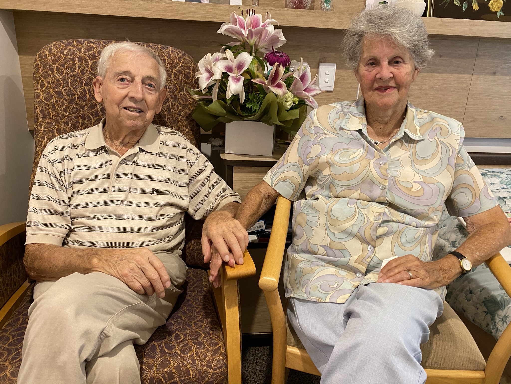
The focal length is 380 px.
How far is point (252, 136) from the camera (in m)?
1.389
